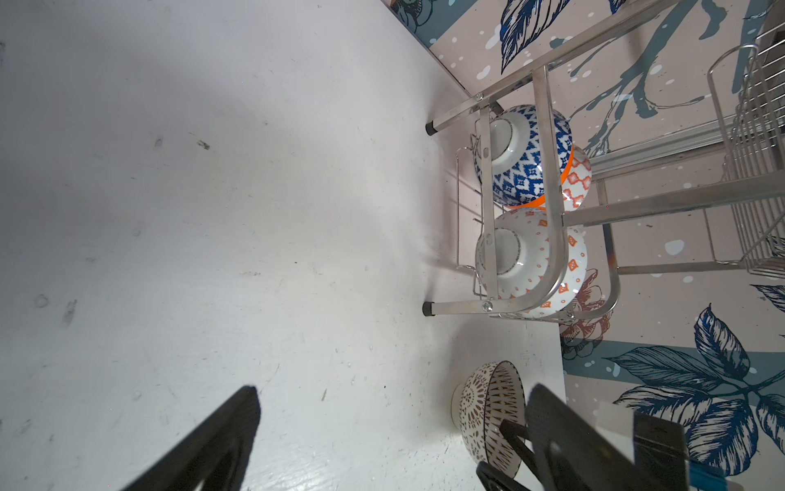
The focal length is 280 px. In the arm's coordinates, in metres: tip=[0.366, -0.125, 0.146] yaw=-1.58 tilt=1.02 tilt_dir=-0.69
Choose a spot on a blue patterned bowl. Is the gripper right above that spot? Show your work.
Blue patterned bowl: at (519, 188)
Where the gripper would land: (244, 359)
Gap right in the image ≈ 0.236 m
Gap up in the image ≈ 0.156 m
Image right, in the arm's axes = (cos(yaw), sin(yaw)) = (cos(-1.58), sin(-1.58)) = (-0.009, -1.000)
Image up, in the arm's axes = (-sin(yaw), cos(yaw)) = (1.000, -0.009)
Move = gap right × image right + gap up × image up = 0.236 × (-0.009, -1.000) + 0.156 × (1.000, -0.009) = (0.154, -0.237) m
Target = tip + move = (0.366, -0.125) + (0.154, -0.237) = (0.520, -0.362) m
Length of the move = √(0.154² + (-0.237)²) = 0.283 m
Lined up (within 0.02 m)? 0.283 ≥ 0.02, so no
